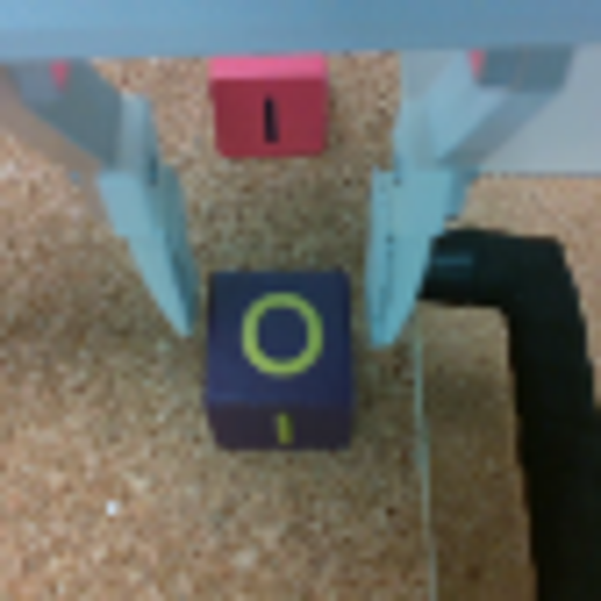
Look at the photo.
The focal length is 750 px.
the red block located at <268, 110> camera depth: 23 cm.
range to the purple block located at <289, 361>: 17 cm.
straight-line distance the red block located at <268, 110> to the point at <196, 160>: 3 cm.
